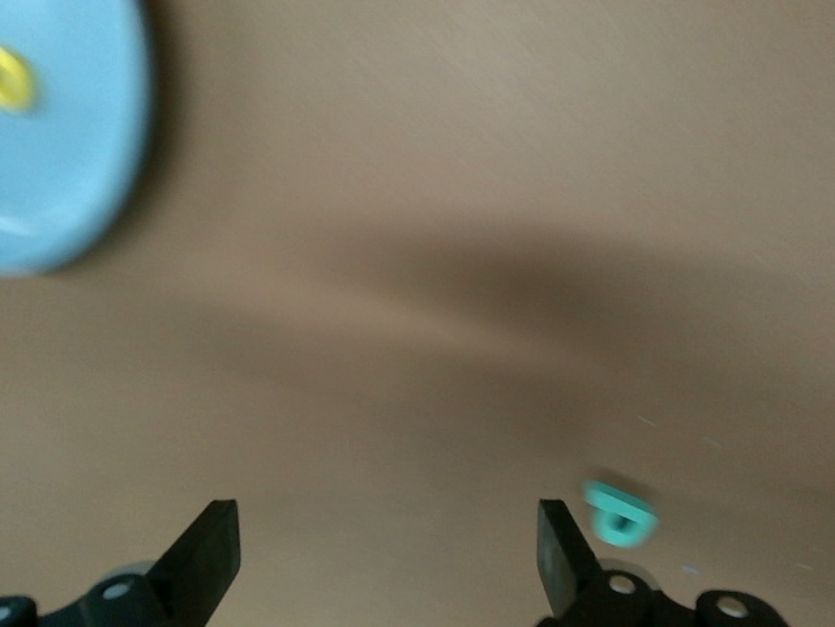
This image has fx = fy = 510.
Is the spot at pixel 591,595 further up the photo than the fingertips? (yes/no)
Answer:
No
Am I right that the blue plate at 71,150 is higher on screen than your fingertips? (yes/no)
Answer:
Yes
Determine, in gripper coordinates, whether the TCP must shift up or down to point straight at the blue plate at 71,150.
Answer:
Up
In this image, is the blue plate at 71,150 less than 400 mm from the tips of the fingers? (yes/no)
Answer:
Yes
